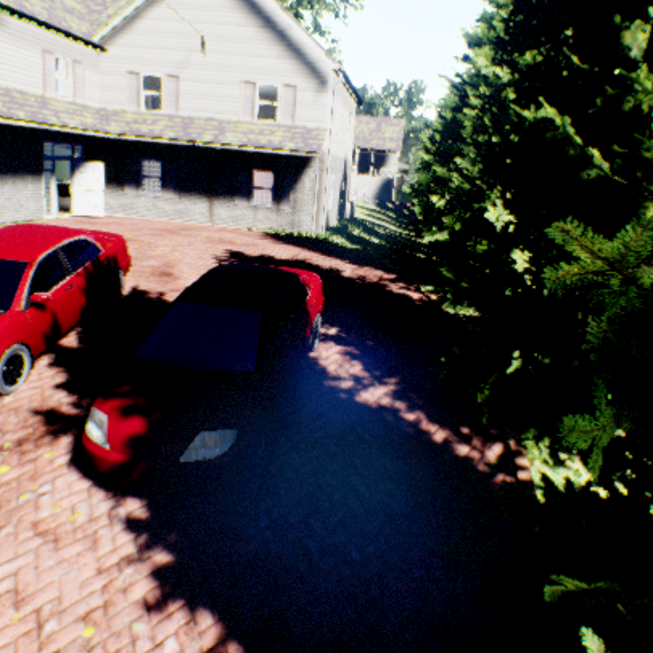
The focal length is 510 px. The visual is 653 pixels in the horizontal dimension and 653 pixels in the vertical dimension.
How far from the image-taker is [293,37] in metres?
20.0

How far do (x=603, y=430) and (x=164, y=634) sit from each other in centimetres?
436

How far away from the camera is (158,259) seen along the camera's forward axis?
13.2m

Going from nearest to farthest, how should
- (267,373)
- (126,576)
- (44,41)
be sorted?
1. (126,576)
2. (267,373)
3. (44,41)

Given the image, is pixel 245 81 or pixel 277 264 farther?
pixel 245 81

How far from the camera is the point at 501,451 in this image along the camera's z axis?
7041 mm

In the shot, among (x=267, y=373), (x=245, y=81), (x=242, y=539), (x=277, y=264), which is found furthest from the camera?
(x=245, y=81)

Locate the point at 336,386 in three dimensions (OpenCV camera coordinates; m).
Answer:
(0.18, 0.93, 8.23)

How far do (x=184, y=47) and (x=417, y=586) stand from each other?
22.1 metres

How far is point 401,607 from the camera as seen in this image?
4.96 m

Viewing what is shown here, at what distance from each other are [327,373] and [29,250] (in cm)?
510

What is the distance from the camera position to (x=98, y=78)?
71.0ft

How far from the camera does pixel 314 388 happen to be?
814 cm

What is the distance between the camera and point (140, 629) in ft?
15.4

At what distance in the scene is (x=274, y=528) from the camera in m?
5.71

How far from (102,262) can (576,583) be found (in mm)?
9316

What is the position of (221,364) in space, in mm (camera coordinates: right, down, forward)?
(-1288, 446, 6477)

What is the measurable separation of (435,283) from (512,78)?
5.19m

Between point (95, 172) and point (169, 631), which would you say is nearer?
point (169, 631)

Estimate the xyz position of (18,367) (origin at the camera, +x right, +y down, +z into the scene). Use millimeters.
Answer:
(-4395, 558, 7651)

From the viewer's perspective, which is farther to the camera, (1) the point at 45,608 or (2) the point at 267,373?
(2) the point at 267,373

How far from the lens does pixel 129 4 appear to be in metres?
20.1

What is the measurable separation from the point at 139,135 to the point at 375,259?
1197cm
